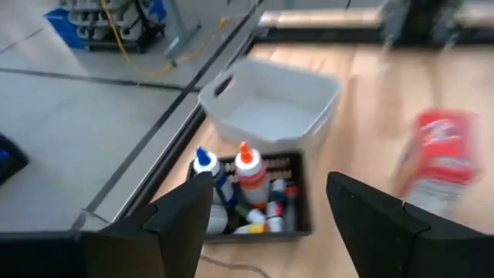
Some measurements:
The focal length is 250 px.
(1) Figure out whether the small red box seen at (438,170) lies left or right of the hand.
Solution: Confirmed: right.
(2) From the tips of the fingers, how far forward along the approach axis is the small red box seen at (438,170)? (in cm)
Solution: Still 8.9cm.
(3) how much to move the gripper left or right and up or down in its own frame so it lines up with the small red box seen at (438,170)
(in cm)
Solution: It's 14.7cm to the right and 3.7cm down.
